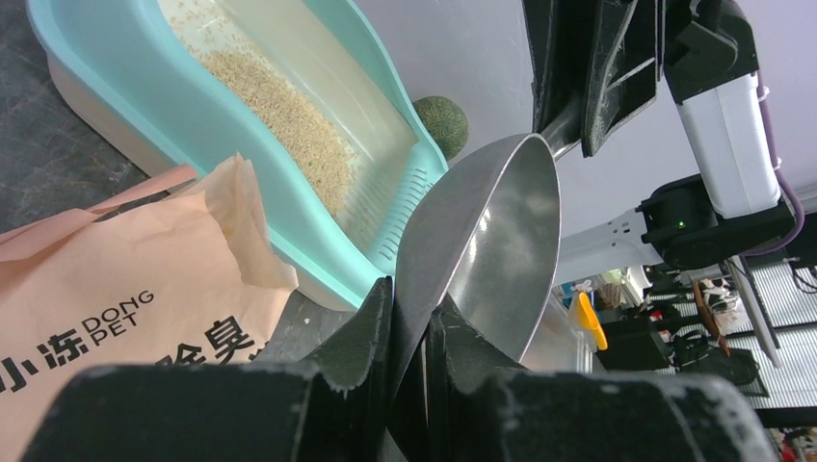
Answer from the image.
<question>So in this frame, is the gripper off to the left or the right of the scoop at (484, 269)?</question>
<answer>Left</answer>
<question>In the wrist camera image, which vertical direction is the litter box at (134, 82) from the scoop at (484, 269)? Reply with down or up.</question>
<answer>Up</answer>
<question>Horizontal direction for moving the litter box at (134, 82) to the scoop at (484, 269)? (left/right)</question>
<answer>Right</answer>
